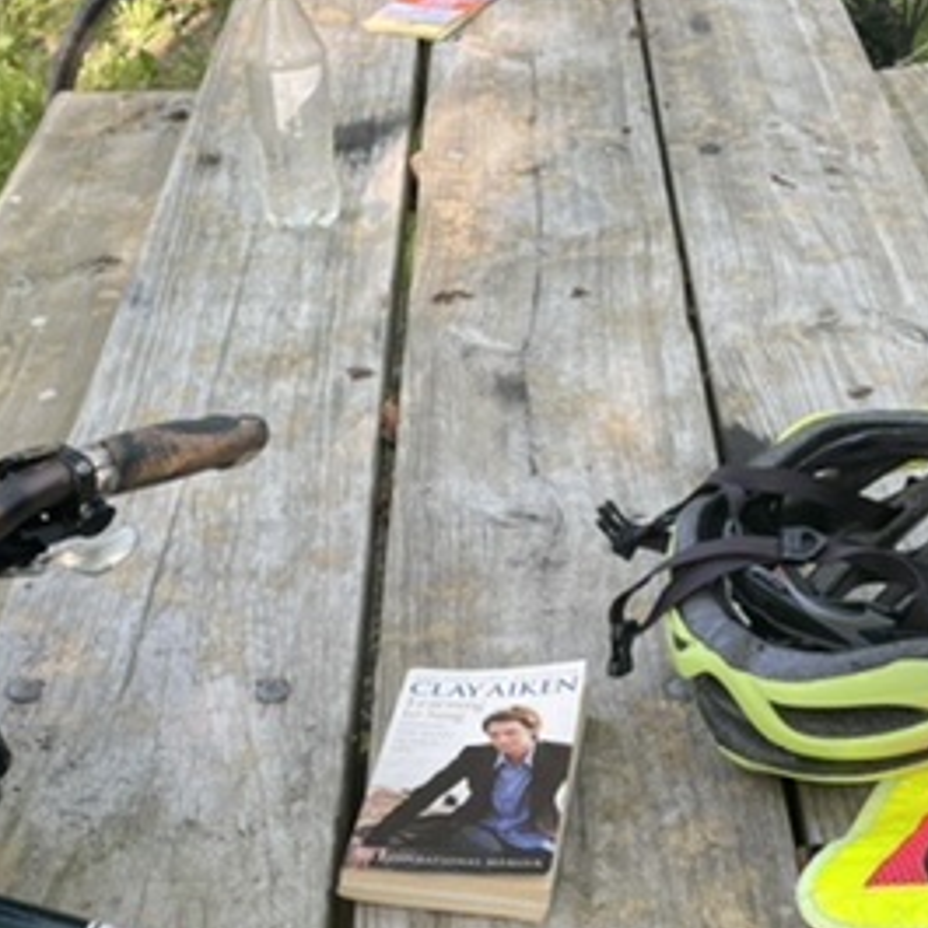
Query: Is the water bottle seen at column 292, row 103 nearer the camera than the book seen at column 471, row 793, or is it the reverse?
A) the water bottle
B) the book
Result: B
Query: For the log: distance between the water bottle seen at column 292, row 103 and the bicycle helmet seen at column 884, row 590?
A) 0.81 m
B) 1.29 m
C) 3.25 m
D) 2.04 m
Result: A
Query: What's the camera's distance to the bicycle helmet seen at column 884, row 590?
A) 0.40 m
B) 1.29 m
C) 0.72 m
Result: B
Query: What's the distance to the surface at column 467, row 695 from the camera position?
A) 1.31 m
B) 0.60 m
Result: A
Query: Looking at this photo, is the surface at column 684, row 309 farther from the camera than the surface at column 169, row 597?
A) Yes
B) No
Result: A
